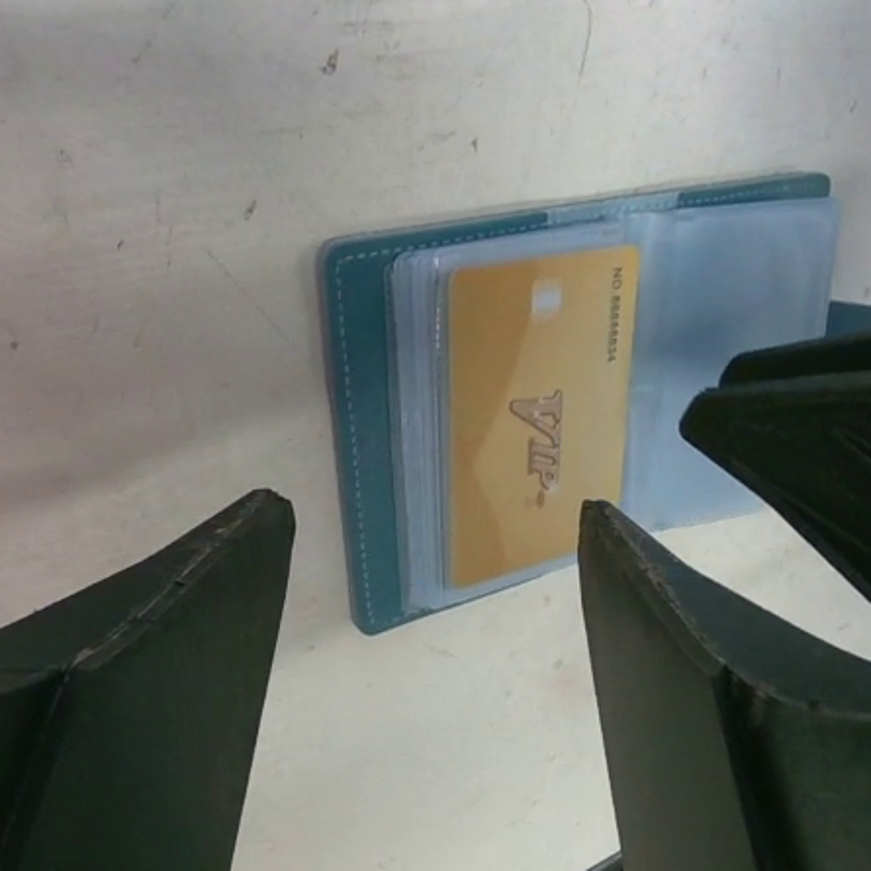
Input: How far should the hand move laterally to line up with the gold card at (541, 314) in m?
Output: right 0.025
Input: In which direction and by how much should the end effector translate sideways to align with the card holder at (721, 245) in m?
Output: right 0.078
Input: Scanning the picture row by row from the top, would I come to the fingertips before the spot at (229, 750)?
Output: yes
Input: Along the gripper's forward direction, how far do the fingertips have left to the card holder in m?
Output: 0.109
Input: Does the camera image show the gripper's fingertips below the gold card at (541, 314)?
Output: yes
